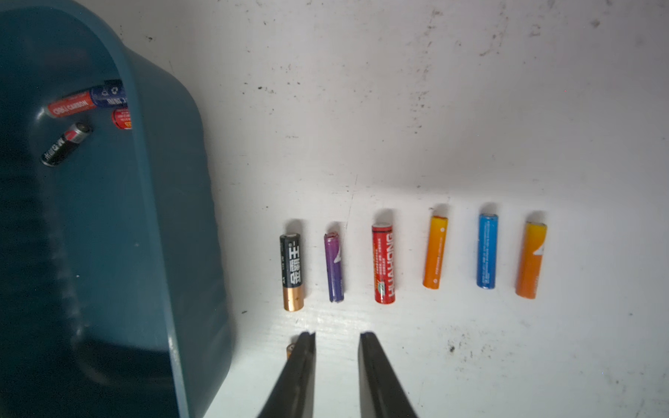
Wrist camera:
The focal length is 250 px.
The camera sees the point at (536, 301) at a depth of 16 cm.
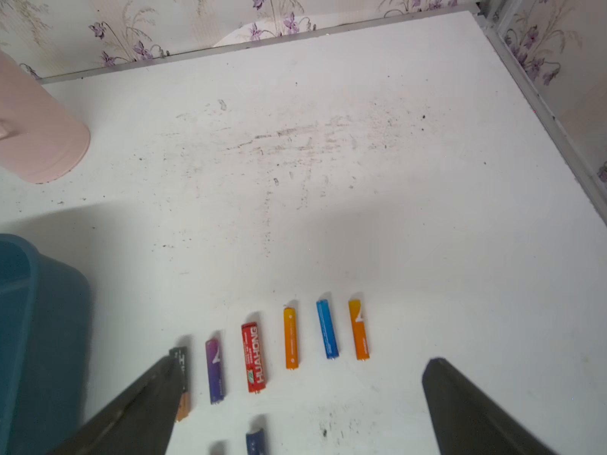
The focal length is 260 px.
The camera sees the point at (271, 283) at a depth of 23 cm.
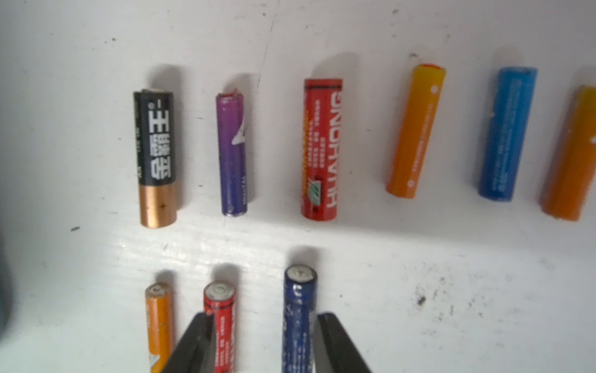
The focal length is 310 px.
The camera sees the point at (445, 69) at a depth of 11 cm.
